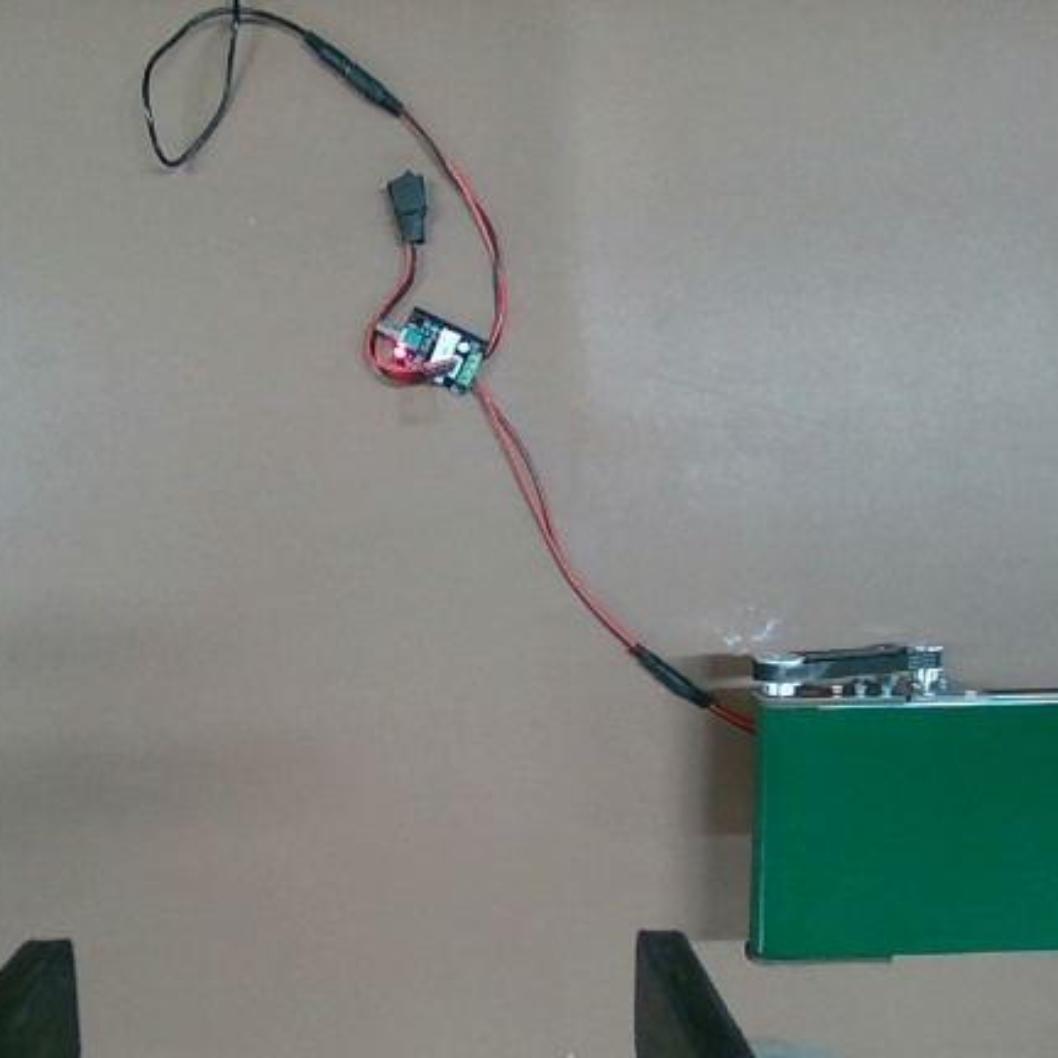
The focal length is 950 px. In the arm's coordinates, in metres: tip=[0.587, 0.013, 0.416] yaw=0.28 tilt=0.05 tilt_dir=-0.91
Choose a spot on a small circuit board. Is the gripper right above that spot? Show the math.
Small circuit board: pixel (432, 344)
Going straight down, the gripper lands at: (393, 609)
Error right in the image ≈ 0.026 m
Error up in the image ≈ 0.158 m
Image right, in the arm's axes = (cos(yaw), sin(yaw)) = (cos(0.28), sin(0.28)) = (0.961, 0.276)
Image up, in the arm's axes = (-sin(yaw), cos(yaw)) = (-0.276, 0.961)
Move = error right · image right + error up · image up = 0.026 · (0.961, 0.276) + 0.158 · (-0.276, 0.961) = (-0.019, 0.159) m
New position = tip + move = (0.587, 0.013) + (-0.019, 0.159) = (0.568, 0.172) m
Length of the move = √((-0.019)² + 0.159²) = 0.160 m
Lined up (within 0.02 m)? 0.160 ≥ 0.02, so no
